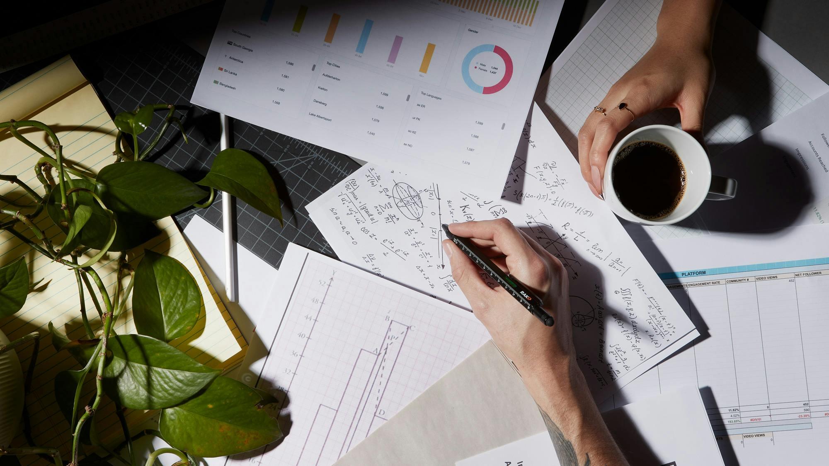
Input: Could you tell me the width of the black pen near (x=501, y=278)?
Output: 0.4 inches
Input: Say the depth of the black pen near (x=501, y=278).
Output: 16.5 inches
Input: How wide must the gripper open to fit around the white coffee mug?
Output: 3.7 inches
